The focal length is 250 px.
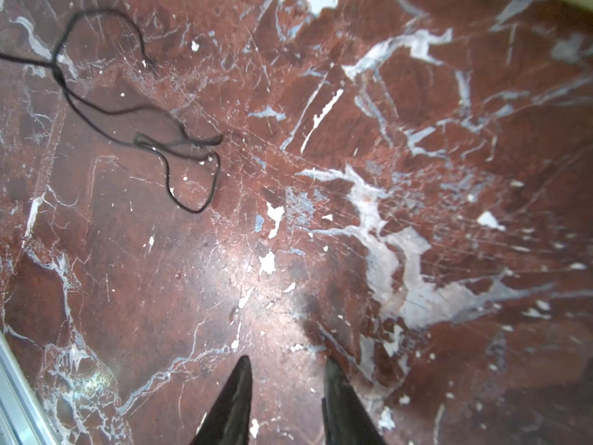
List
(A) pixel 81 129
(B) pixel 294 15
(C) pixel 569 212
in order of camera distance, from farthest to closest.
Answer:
(A) pixel 81 129 > (B) pixel 294 15 > (C) pixel 569 212

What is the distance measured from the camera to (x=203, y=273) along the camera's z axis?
14.2cm

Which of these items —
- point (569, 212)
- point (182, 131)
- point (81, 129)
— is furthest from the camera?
point (81, 129)

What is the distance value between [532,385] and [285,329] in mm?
96

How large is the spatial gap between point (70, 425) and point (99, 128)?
21.2cm

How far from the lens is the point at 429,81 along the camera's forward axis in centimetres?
10.6

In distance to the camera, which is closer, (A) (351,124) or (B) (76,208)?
(A) (351,124)

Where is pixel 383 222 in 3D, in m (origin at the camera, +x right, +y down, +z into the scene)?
(0.037, 0.000, 0.111)

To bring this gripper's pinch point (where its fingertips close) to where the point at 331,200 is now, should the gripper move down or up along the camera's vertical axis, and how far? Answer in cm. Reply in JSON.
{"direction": "up", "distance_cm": 6.1}

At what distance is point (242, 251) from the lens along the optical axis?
13.4 centimetres

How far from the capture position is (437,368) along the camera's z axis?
0.10m

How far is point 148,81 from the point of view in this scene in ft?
0.52

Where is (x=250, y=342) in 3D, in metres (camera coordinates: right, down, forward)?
(-0.025, 0.059, 0.132)

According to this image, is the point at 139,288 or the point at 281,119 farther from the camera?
the point at 139,288

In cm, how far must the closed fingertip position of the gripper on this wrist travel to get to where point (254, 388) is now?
5.0

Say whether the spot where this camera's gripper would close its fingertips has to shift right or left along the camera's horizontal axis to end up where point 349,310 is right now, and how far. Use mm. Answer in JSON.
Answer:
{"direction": "right", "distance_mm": 30}

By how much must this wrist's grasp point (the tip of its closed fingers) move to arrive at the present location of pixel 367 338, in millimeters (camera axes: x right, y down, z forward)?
(37, -3, 19)

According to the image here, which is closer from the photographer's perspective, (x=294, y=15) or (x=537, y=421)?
(x=537, y=421)

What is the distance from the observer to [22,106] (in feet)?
0.69

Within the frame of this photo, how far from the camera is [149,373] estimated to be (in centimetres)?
15.5

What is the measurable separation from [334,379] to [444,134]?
9.6 cm

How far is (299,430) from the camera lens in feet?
0.40

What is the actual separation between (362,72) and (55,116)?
9.42 inches

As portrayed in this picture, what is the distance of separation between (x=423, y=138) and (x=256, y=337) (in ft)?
0.39

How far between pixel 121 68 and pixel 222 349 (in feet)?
0.61

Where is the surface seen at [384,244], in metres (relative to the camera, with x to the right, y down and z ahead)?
(0.038, 0.009, 0.111)

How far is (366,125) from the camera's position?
114mm
